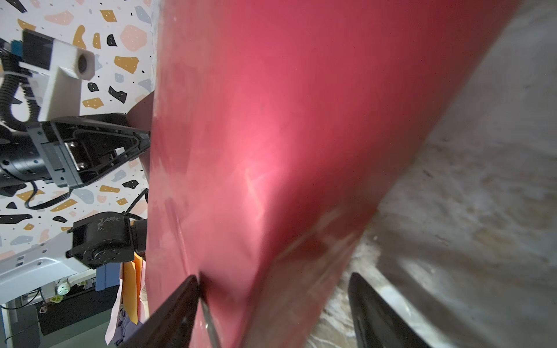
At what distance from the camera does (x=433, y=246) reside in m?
0.084

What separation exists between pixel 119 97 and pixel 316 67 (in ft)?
2.286

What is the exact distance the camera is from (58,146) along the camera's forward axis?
19.0cm

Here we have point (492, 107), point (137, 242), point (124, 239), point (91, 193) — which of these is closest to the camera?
point (492, 107)

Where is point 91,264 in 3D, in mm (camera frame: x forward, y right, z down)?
(350, -330, 155)

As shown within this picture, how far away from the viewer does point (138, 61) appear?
0.540 metres

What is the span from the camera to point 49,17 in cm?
42.8

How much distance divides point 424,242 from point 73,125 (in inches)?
11.70

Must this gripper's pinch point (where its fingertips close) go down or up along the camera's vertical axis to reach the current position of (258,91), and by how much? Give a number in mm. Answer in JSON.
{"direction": "up", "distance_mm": 69}

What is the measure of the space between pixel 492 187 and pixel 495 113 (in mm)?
25

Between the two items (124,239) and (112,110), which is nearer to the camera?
(124,239)

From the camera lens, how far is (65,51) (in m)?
0.205

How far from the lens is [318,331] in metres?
0.136

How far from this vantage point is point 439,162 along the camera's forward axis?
0.266 feet

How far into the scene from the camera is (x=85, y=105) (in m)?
0.516

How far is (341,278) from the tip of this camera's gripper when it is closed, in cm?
5.0

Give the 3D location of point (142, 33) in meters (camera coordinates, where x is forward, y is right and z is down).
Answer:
(0.524, -0.356, -0.350)

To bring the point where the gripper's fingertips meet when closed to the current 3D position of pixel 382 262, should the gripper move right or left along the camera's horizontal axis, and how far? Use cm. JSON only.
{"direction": "right", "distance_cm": 5.7}

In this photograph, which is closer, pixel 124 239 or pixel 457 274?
pixel 457 274

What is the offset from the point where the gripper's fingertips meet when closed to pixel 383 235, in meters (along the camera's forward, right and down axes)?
(0.005, 0.056, -0.020)

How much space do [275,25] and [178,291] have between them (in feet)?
0.306

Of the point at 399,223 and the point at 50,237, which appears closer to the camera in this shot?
the point at 399,223

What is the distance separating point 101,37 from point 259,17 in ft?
2.202

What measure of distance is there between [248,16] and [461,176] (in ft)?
0.303

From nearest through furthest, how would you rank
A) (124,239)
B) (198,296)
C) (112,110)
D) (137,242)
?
1. (198,296)
2. (124,239)
3. (137,242)
4. (112,110)

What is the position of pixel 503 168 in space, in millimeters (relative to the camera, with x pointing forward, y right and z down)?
(68, 80, -1)

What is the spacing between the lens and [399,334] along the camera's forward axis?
60 mm
